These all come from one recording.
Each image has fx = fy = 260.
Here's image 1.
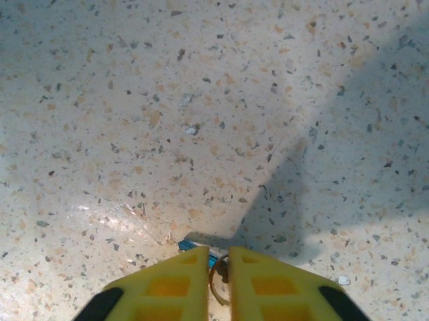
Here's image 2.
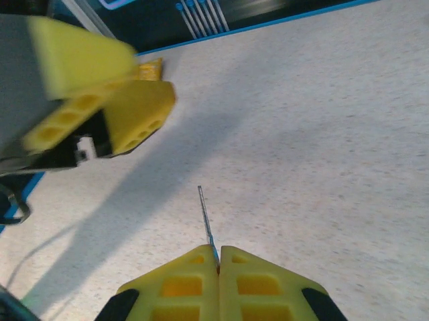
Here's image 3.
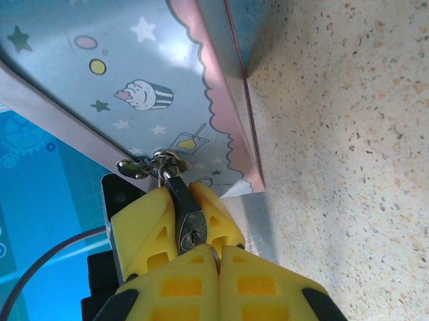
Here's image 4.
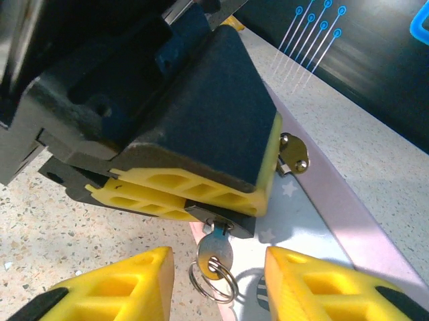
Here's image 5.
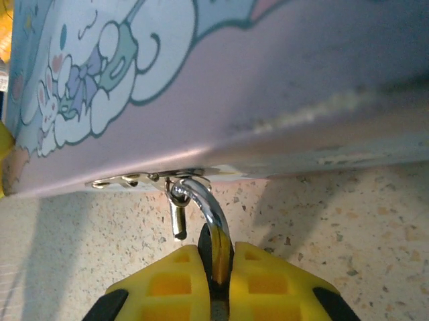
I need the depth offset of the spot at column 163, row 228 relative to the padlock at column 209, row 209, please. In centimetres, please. 8
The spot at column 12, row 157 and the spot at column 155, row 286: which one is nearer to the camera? spot at column 155, row 286
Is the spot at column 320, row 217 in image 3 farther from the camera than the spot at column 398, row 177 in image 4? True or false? false
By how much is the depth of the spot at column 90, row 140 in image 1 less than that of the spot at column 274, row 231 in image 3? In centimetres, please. 24
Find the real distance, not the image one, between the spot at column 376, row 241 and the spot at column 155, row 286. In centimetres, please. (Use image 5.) 7
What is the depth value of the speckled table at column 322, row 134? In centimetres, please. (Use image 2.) 38
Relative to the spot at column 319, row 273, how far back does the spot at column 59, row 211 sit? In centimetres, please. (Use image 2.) 28
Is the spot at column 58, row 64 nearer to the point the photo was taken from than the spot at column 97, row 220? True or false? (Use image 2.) true
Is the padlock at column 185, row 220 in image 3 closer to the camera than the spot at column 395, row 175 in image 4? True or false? true
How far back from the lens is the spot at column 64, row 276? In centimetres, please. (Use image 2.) 45
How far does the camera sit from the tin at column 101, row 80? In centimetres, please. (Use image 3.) 9
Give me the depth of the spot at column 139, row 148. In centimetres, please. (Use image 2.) 56
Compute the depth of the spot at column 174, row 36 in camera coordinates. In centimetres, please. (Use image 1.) 9
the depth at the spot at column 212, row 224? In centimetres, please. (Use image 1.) 10
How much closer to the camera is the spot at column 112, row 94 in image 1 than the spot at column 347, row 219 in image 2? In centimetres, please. 20
